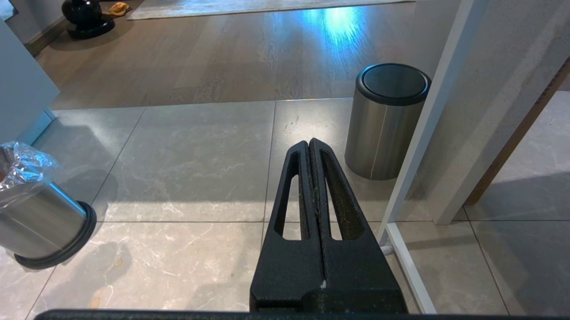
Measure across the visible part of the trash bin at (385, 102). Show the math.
Actual size ≈ 35.5 cm
Edges: (360, 175), (399, 64)
Size in the image = √((399 - 360)² + (175 - 64)²) = 118 px
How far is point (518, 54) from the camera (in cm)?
50.0
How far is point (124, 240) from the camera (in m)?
0.853
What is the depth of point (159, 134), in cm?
115.0
